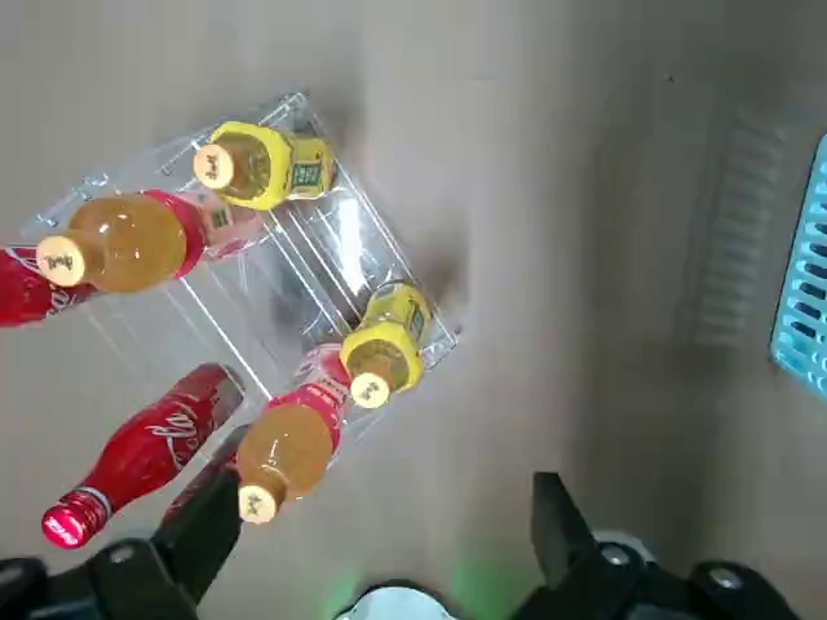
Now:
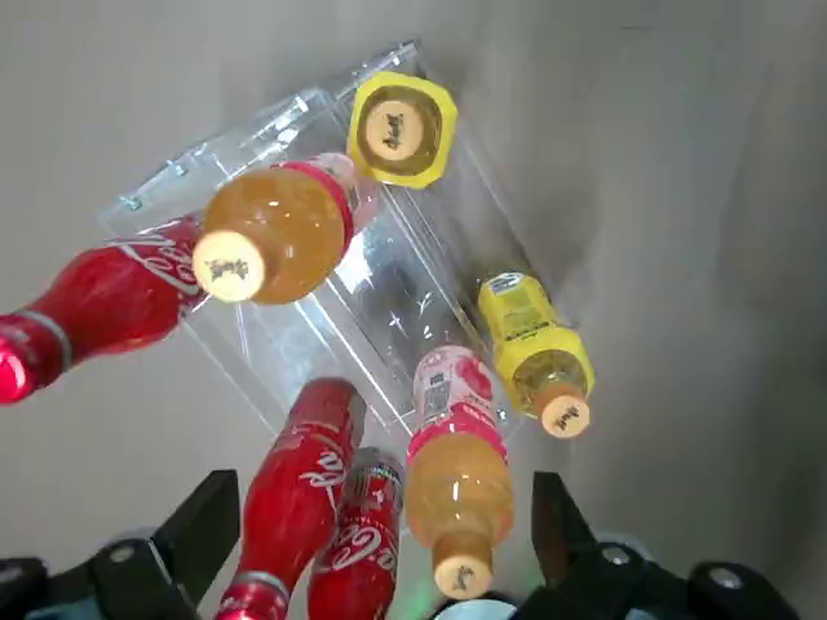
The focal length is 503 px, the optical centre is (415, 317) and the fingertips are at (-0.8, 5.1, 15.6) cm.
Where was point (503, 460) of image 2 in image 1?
[329, 428]
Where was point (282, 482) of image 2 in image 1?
[136, 431]
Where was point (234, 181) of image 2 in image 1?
[92, 203]
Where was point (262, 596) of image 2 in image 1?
[88, 504]
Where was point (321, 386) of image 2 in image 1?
[198, 369]
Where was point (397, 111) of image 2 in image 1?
[214, 152]
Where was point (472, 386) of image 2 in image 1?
[330, 373]
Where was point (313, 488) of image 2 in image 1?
[155, 436]
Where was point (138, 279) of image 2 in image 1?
[18, 274]
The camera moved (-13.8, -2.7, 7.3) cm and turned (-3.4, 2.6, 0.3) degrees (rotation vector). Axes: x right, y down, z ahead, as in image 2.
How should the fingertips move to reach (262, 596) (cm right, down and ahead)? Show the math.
In image 1: (88, 504)
Lens distortion: small
Corrected for the turn = (88, 504) rotated by (3.4, -2.6, -0.3) degrees = (63, 478)
Parallax in x = 63 - 262 = -199 px
Pixels from centre = 63 - 415 = -352 px
Depth = (focal length * move right - pixels from centre * move ahead) / parallax = (503 * (-13.8) - (-352) * 7.3) / (-199) = (-6941.4 - (-2569.6)) / (-199) = -4371.8 / (-199) = 22.0 cm
Right of the camera ~ -6.8 cm
Down from the camera ~ 12.4 cm
Offset = (right, down, depth) - fingertips = (-6.8, 12.4, 22.0) - (-0.8, 5.1, 15.6) = (-6.0, 7.3, 6.4) cm
Between the fingers? no
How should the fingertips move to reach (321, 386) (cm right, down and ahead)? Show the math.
In image 1: (198, 369)
Lens distortion: small
Corrected for the turn = (198, 369) rotated by (3.4, -2.6, -0.3) degrees = (172, 341)
Parallax in x = 172 - 321 = -149 px
Pixels from centre = 172 - 415 = -243 px
Depth = (focal length * move right - pixels from centre * move ahead) / parallax = (503 * (-13.8) - (-243) * 7.3) / (-149) = (-6941.4 - (-1773.9)) / (-149) = -5167.5 / (-149) = 34.7 cm
Right of the camera = (x - centre x) * depth / focal length = (321 - 415) * 34.7 / 503 = -6.5 cm
Down from the camera = (y - centre y) * depth / focal length = (386 - 317) * 34.7 / 503 = 4.8 cm
Offset = (right, down, depth) - fingertips = (-6.5, 4.8, 34.7) - (-0.8, 5.1, 15.6) = (-5.7, -0.3, 19.1) cm
Between the fingers? no
